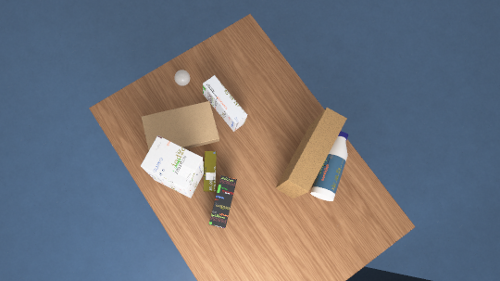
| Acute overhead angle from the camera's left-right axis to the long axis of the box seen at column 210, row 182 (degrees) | 90° |
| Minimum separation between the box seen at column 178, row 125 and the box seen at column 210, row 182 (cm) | 2.1 centimetres |
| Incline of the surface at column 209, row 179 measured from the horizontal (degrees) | 0° |
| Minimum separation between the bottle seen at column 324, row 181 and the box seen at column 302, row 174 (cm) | 0.9 centimetres |
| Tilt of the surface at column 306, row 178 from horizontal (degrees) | 0° |
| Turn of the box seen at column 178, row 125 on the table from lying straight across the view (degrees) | 16° |
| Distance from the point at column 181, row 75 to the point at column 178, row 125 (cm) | 13.4 centimetres |
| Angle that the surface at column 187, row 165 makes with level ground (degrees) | 0° |
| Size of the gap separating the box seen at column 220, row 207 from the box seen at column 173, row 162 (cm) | 4.6 centimetres |
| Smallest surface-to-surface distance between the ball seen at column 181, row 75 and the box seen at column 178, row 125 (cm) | 6.3 centimetres |
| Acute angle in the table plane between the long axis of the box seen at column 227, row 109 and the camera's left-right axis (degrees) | 51° |
